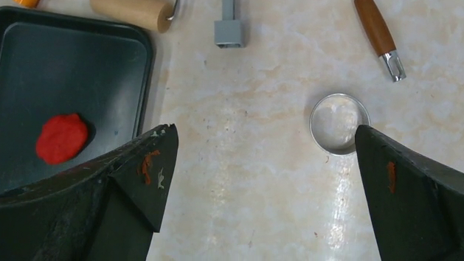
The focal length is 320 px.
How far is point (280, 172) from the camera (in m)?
0.400
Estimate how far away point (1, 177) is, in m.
0.425
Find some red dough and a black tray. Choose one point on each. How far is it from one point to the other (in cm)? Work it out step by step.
Red dough: at (62, 138), depth ≈ 40.7 cm
Black tray: at (57, 65), depth ≈ 42.9 cm
Gap across the image ≈ 9.9 cm
Depth gap = 42.9 - 40.7 = 2.2 cm
Straight-line distance = √(gap across the image² + depth gap²) = √(9.9² + 2.2²) = 10.1 cm
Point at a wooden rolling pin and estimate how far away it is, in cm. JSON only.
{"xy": [138, 9], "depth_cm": 38.5}
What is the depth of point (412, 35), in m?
0.399
